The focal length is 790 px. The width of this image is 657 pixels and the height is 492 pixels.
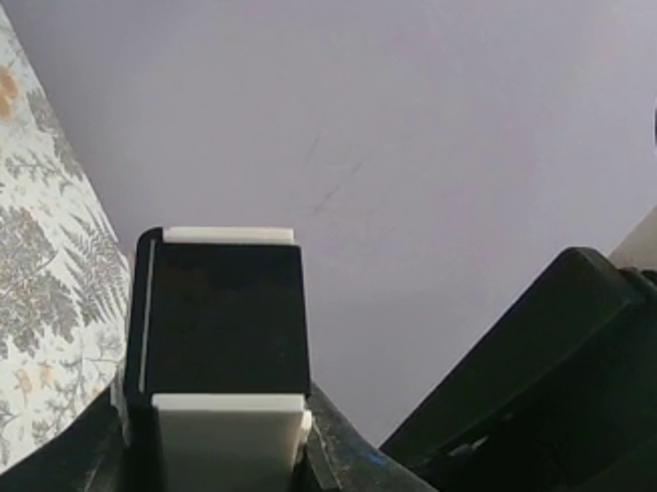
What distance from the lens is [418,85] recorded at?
74.2 centimetres

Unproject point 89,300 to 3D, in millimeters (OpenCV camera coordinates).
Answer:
(-190, 43, 607)

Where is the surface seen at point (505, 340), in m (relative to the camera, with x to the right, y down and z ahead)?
(0.044, 0.024, 0.204)

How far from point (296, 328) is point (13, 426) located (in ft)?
1.26

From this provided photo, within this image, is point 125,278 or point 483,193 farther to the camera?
point 483,193

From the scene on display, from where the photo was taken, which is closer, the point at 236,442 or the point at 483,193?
the point at 236,442

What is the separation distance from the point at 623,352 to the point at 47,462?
15.3 cm

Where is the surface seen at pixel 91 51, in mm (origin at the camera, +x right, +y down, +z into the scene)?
(-224, -184, 732)

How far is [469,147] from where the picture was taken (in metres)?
0.76

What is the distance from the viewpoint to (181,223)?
0.77 meters

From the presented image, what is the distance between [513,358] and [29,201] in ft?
1.52

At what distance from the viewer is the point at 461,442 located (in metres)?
0.20

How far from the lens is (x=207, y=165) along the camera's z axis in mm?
757

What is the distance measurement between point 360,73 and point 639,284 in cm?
56.2

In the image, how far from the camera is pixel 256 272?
104mm

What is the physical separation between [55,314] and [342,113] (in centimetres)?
33.8

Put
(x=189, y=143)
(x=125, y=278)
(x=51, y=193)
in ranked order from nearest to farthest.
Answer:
(x=51, y=193), (x=125, y=278), (x=189, y=143)

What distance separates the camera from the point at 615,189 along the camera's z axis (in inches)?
30.06

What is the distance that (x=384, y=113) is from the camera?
747 mm

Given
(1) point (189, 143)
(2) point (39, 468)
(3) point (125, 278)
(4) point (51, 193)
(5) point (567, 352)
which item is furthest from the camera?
(1) point (189, 143)

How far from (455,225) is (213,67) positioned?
27.2 centimetres

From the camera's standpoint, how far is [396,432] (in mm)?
203

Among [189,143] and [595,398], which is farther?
[189,143]
